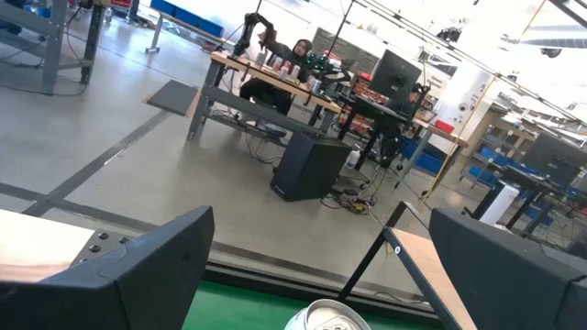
In the image from the wrist camera, what shift lines the gripper up on the canned beverage at pixel (326, 315)?
A) 0.027 meters to the right, then 0.237 meters up B) 0.027 meters to the right, then 0.237 meters down C) 0.027 meters to the left, then 0.237 meters up D) 0.027 meters to the left, then 0.237 meters down

B)

After a 0.08 meters push forward along its pointing axis, is the end effector still shy of the canned beverage at pixel (326, 315)?
A) Yes B) No

A)

